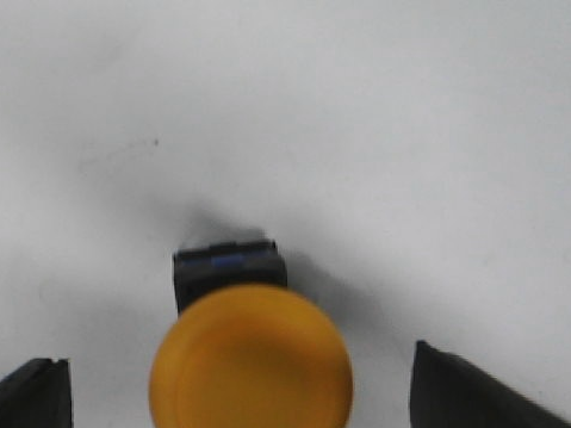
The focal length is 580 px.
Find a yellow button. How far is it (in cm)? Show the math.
Pixel: (252, 384)
Edges: (150, 388), (352, 388)
Apparent span = 352 − 150 = 202 px
Actual span ≈ 3.8 cm
Depth = focal length × actual span ÷ apparent span = 580 × 3.8 ÷ 202 = 10.9 cm
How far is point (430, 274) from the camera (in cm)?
18.7
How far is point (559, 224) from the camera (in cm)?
18.8
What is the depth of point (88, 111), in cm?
17.1
